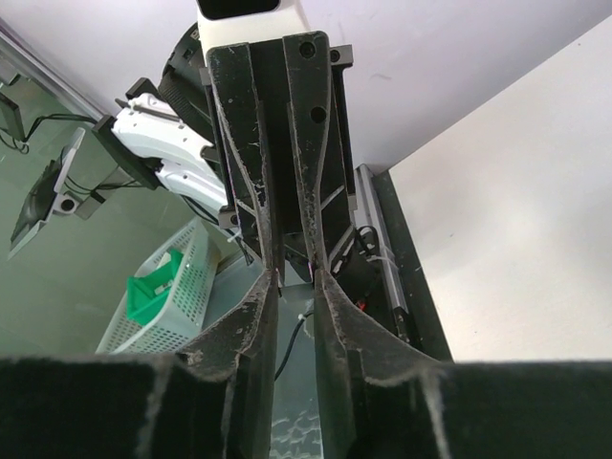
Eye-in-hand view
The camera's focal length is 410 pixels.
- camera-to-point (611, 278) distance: 14 in.
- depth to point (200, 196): 21 in.
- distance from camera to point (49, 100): 29 in.
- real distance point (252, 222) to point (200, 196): 13 in.
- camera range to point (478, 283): 18 in.
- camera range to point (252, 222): 9 in.
